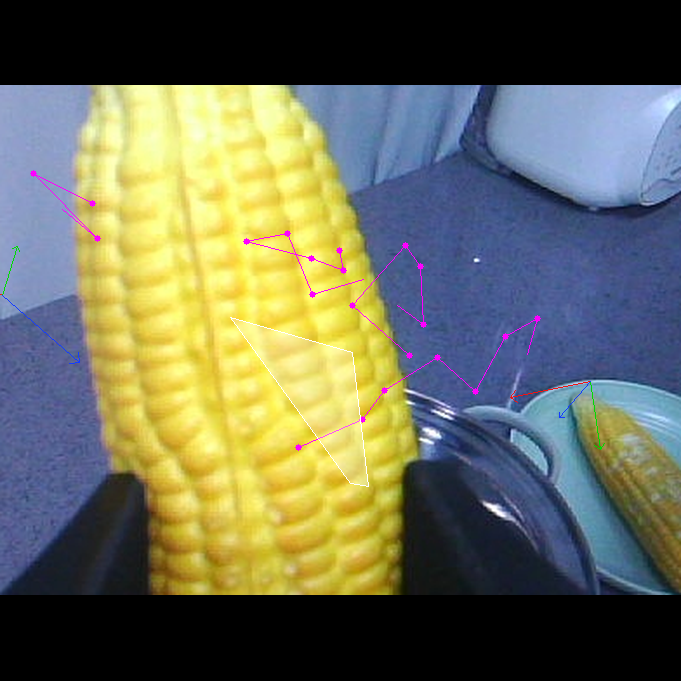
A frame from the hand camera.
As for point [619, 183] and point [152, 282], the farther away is point [619, 183].
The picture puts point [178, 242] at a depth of 10.8 cm.
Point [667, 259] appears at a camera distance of 85.4 cm.
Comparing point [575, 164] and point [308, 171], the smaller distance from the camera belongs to point [308, 171].
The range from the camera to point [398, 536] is 11.9 cm.
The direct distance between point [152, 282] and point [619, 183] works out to 87.9 cm.
